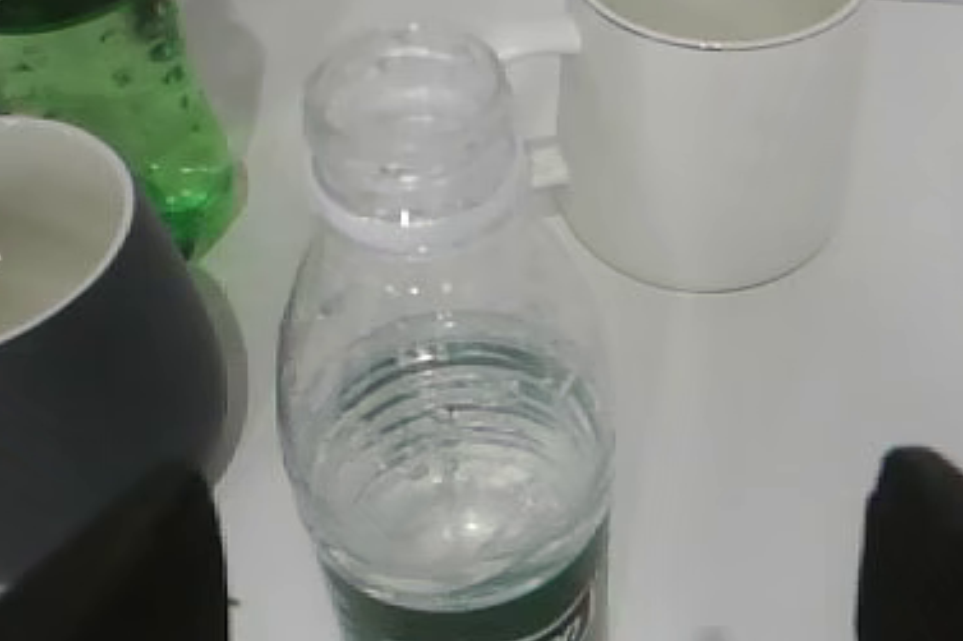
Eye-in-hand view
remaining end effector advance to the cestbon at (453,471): 6 cm.
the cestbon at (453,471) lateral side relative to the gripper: Left.
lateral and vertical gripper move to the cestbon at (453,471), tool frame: Left: 1 cm, down: 3 cm.
